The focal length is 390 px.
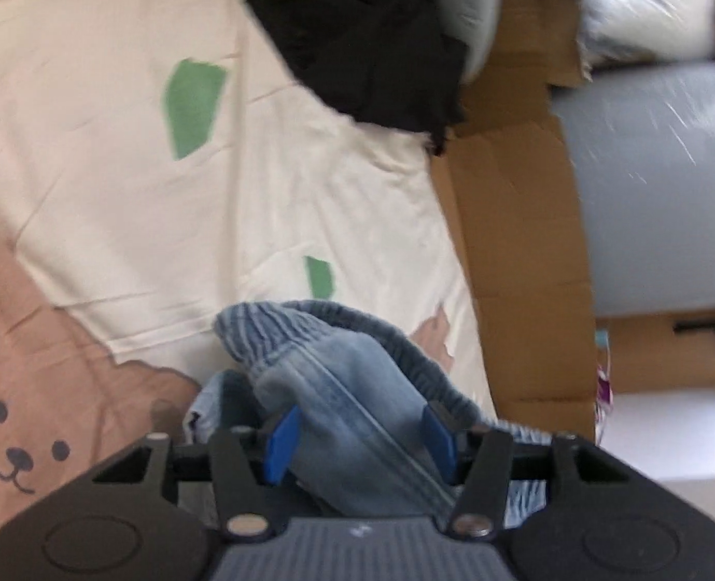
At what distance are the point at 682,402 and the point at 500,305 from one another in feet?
2.065

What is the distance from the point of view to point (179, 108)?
21.6 centimetres

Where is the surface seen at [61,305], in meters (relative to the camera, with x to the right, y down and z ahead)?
(-0.158, 0.004, 0.161)

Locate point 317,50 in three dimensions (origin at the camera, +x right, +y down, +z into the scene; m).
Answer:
(-0.037, -0.221, 0.301)

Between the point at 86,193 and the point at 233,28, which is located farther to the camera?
the point at 233,28

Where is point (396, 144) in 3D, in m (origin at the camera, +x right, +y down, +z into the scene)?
(0.045, -0.172, 0.428)

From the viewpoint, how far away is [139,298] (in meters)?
0.200

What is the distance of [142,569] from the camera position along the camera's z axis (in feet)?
0.136

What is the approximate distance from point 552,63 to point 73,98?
2.133 ft

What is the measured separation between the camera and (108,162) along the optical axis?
0.181 meters

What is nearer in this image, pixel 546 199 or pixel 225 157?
pixel 225 157

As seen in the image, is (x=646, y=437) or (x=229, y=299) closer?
(x=229, y=299)

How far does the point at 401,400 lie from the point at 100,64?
260 millimetres

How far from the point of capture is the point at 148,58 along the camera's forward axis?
0.194 metres

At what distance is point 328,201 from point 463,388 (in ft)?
1.197

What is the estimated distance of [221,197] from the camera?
24.9cm

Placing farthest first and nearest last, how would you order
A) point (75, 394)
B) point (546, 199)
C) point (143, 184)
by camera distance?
point (546, 199) → point (143, 184) → point (75, 394)

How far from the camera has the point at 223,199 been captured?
0.251 meters

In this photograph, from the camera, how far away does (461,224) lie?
2.239ft

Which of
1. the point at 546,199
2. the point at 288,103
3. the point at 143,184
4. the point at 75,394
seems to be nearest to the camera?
the point at 75,394

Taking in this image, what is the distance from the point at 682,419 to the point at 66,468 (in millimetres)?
1094

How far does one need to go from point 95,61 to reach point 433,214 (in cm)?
45.1

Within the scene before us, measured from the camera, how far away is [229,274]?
0.254 metres
